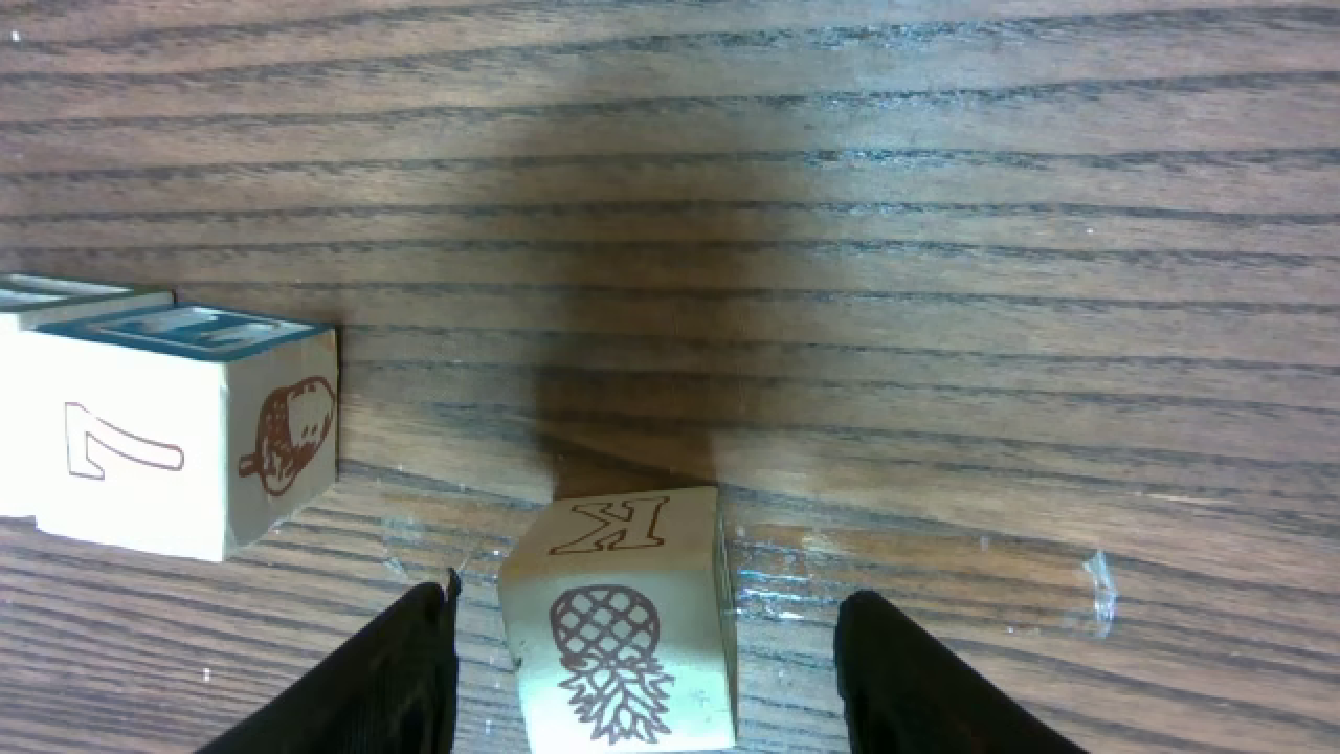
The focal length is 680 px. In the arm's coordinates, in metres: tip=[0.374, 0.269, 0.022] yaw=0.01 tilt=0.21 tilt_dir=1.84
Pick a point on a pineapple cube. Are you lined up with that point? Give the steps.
Pineapple cube: at (618, 623)
Going straight down, the gripper lands at: (662, 623)
Offset right in the picture ≈ -0.006 m
Offset up in the picture ≈ 0.002 m
Picture right, in the arm's axes = (cos(yaw), sin(yaw)) = (cos(0.01), sin(0.01)) = (1.000, 0.010)
Picture up, in the arm's axes = (-sin(yaw), cos(yaw)) = (-0.010, 1.000)
Move = offset right × picture right + offset up × picture up = -0.006 × (1.000, 0.010) + 0.002 × (-0.010, 1.000) = (-0.006, 0.002) m
New position = tip + move = (0.374, 0.269) + (-0.006, 0.002) = (0.368, 0.271) m
Length of the move = √((-0.006)² + 0.002²) = 0.006 m
Lined up (within 0.02 m)? 0.006 < 0.02, so yes
